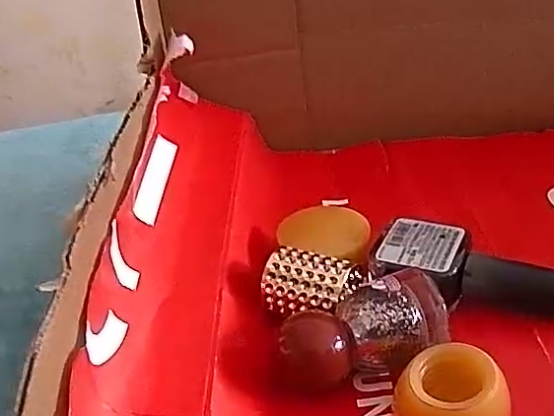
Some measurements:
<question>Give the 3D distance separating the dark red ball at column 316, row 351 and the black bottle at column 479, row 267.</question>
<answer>about 7.1 centimetres</answer>
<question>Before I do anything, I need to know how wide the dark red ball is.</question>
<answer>about 2.3 centimetres</answer>
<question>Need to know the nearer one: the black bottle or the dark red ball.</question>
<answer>the dark red ball</answer>
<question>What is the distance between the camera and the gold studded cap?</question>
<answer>about 20.9 centimetres</answer>
